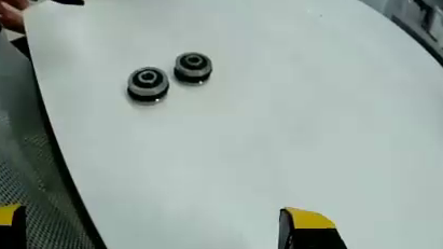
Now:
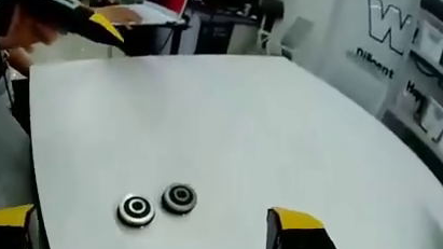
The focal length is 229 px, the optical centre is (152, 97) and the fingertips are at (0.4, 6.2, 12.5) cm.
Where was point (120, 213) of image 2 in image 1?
[130, 88]
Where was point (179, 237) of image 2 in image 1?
[195, 108]
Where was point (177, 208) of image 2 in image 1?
[191, 75]
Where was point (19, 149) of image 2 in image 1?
[21, 73]
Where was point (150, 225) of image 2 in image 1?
[163, 96]
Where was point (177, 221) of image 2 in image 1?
[192, 90]
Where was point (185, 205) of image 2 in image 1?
[200, 70]
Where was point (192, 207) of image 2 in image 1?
[208, 72]
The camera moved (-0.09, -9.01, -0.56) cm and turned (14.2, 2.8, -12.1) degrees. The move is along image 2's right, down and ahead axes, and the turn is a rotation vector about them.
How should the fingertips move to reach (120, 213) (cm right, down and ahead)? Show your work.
Match in image 1: (130, 88)
Lens distortion: too large to triangulate
Depth by eye ≈ 23.7 cm
Right of the camera ≈ -3.8 cm
Down from the camera ≈ 13.4 cm
From the fingertips = (right, down, depth) − fingertips = (-3.8, 13.4, 23.7) − (0.4, 6.2, 12.5) = (-4.2, 7.2, 11.2) cm
Between the fingers? no
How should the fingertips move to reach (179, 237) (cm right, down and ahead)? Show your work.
Match in image 1: (195, 108)
Lens distortion: too large to triangulate
Depth by eye ≈ 23.0 cm
Right of the camera ≈ 3.1 cm
Down from the camera ≈ 16.3 cm
From the fingertips = (right, down, depth) − fingertips = (3.1, 16.3, 23.0) − (0.4, 6.2, 12.5) = (2.7, 10.1, 10.5) cm
Between the fingers? no
